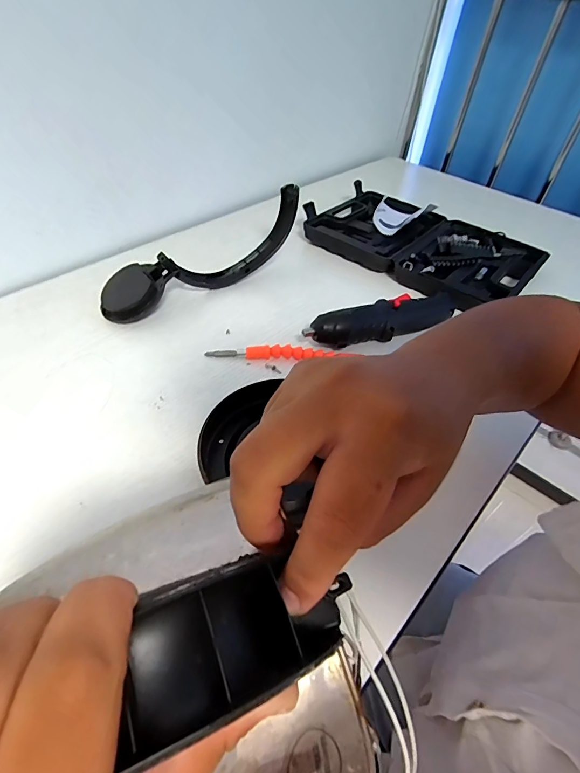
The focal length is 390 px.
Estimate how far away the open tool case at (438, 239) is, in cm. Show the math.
Endpoints: (307, 202), (521, 290)
Real span ~ 38.2 cm
Apparent span = sqrt((521 - 307)**2 + (290 - 202)**2) = 231 px
Depth = focal length * real span / apparent span = 390 * 38.2 / 231 = 64.5 cm
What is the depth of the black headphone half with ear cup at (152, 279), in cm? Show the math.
Endpoints: (100, 312), (297, 210)
Real span ~ 29.1 cm
Apparent span = sqrt((297 - 100)**2 + (312 - 210)**2) = 222 px
Depth = focal length * real span / apparent span = 390 * 29.1 / 222 = 51.1 cm
